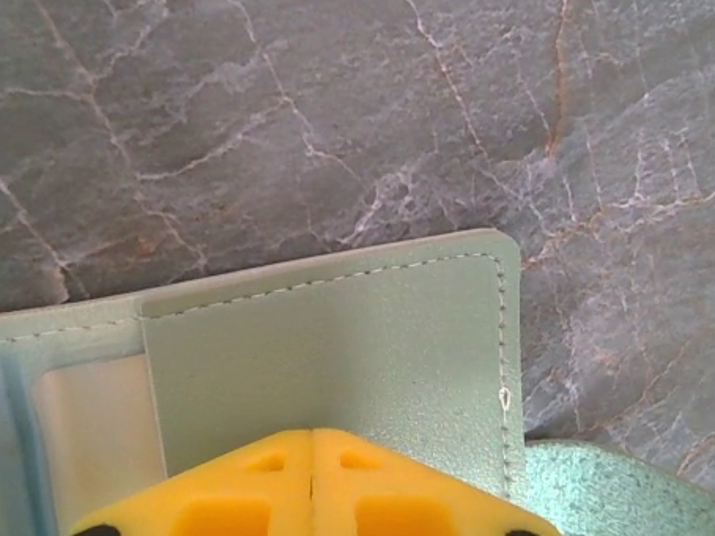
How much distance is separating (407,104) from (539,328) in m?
0.047

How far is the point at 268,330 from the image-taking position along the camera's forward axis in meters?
0.089

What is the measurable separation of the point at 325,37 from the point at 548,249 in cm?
5.2

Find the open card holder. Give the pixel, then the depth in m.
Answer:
(350,333), 0.094 m

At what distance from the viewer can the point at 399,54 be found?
8.7 cm

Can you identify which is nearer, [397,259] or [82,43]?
[82,43]

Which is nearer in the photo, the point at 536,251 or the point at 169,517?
the point at 169,517

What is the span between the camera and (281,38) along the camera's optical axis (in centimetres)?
8.0

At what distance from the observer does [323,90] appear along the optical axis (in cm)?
8.4

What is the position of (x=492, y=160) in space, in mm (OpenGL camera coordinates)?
(21, 17, -98)

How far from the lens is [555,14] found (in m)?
0.095

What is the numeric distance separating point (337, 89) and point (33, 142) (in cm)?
4.0

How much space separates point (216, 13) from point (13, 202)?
35 millimetres

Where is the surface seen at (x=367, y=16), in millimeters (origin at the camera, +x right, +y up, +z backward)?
(1, 35, -84)

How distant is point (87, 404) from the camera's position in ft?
0.266

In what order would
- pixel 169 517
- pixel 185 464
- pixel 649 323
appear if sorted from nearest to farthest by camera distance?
1. pixel 169 517
2. pixel 185 464
3. pixel 649 323

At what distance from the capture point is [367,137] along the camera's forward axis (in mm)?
89

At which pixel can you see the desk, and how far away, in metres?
(279, 41), 0.080 metres

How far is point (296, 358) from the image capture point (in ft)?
0.300
